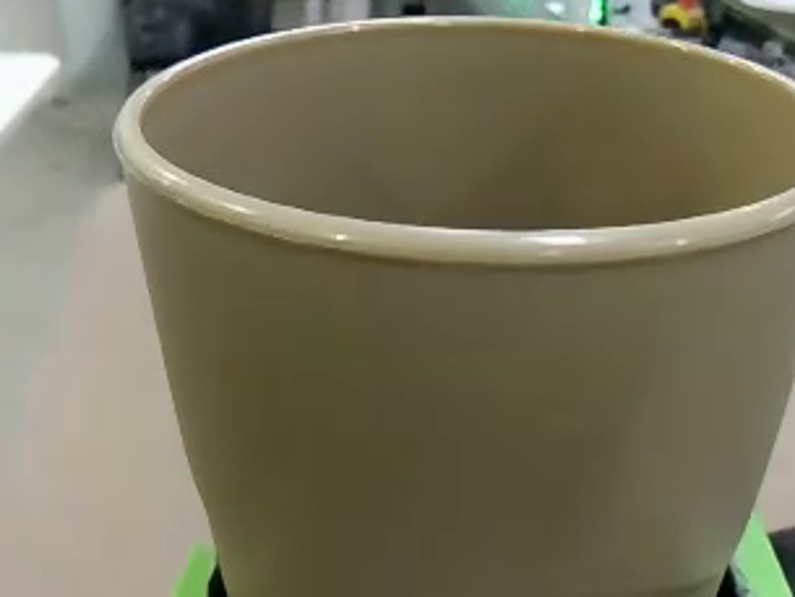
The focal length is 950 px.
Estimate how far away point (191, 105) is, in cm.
10.9
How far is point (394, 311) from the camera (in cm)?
6.8
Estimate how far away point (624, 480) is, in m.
0.077
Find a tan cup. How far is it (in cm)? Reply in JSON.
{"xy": [483, 272], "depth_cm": 6.6}
